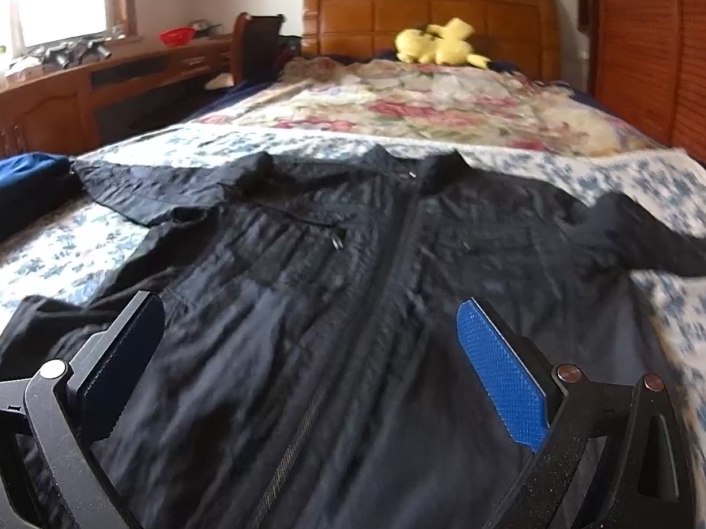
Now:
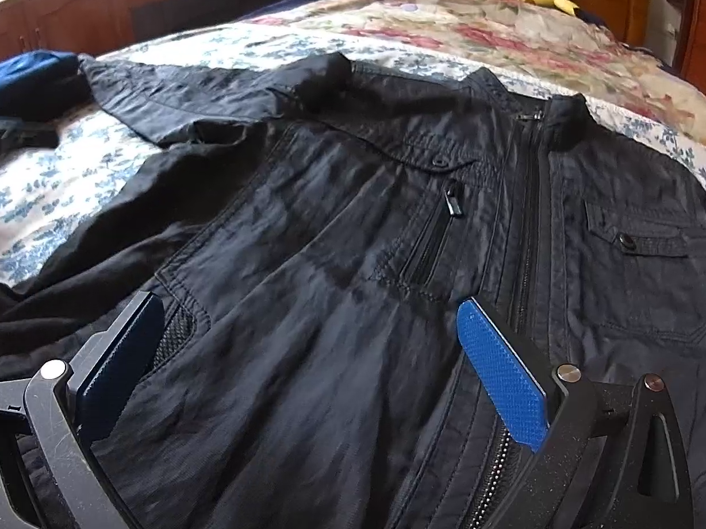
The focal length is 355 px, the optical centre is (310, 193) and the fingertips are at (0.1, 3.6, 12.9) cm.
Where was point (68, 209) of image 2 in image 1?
[93, 268]
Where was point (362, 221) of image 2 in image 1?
[279, 257]
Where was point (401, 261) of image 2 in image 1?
[301, 274]
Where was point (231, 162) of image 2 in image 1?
[201, 230]
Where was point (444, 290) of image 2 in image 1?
[326, 285]
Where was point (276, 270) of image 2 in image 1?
[229, 282]
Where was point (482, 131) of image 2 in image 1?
[366, 192]
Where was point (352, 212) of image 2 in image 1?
[273, 252]
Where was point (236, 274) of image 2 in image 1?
[208, 286]
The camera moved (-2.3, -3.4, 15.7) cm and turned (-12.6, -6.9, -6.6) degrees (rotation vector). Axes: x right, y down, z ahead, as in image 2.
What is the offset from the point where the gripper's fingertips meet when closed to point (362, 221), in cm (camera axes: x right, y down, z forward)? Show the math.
Same point in image 1: (279, 257)
Lens distortion: small
With the camera's turn undone = (279, 257) rotated by (12.6, 6.9, 6.6) degrees = (319, 177)
Shift in y = 177 - 221 = -44 px
Pixels from centre = 177 - 193 = -16 px
Depth = (focal length * move down - pixels from centre * move ahead) / shift = (355 * (-3.4) - (-16) * 15.7) / (-44) = (-1207 - (-251.2)) / (-44) = -955.8 / (-44) = 21.7 cm
Right of the camera = (x - centre x) * depth / focal length = (362 - 310) * 21.7 / 355 = 3.2 cm
Down from the camera = (y - centre y) * depth / focal length = (221 - 193) * 21.7 / 355 = 1.7 cm
Offset = (right, down, depth) - fingertips = (3.2, 1.7, 21.7) - (0.1, 3.6, 12.9) = (3.1, -1.9, 8.8) cm
Between the fingers? no
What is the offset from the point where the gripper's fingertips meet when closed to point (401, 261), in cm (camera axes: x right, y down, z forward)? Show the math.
Same point in image 1: (301, 274)
Lens distortion: small
With the camera's turn undone = (301, 274) rotated by (12.6, 6.9, 6.6) degrees = (339, 196)
Shift in y = 196 - 261 = -65 px
Pixels from centre = 196 - 193 = 3 px
Depth = (focal length * move down - pixels from centre * move ahead) / shift = (355 * (-3.4) - 3 * 15.7) / (-65) = (-1207 - 47.1) / (-65) = -1254.1 / (-65) = 19.3 cm
Right of the camera ~ 5.1 cm
Down from the camera ~ 3.8 cm
Offset = (right, down, depth) - fingertips = (5.1, 3.8, 19.3) - (0.1, 3.6, 12.9) = (5.0, 0.2, 6.4) cm
Between the fingers? no
